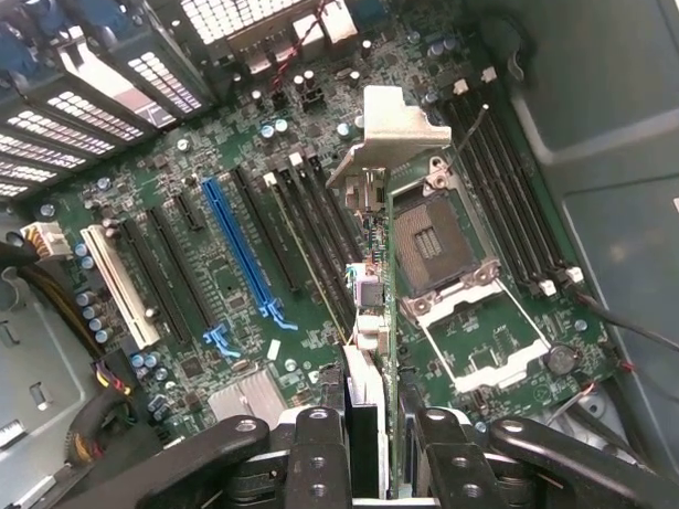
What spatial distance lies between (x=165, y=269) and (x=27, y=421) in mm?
112

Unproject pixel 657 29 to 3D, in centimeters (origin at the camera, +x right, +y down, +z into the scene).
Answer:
(13.0, -9.2, 17.5)

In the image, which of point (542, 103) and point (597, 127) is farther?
point (542, 103)

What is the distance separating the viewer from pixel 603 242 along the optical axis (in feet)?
0.875

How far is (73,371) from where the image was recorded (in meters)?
0.268

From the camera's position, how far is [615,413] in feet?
1.061

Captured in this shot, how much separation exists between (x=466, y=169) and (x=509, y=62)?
7.1 cm

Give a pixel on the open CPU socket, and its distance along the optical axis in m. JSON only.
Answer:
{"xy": [436, 242], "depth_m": 0.295}

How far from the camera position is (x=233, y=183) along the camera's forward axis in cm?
29.0

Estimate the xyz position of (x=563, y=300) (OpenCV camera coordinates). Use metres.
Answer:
(0.157, 0.033, 0.301)

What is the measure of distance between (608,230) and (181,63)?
257 mm

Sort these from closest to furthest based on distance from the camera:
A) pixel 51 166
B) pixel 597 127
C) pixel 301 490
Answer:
pixel 301 490, pixel 597 127, pixel 51 166

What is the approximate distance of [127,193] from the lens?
29.0 centimetres

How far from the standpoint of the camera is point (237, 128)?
0.951ft

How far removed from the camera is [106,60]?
185 mm

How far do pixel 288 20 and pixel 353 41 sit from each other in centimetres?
4.2

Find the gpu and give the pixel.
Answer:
(374, 306)

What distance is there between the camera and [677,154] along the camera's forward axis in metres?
0.189

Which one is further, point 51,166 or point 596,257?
point 596,257
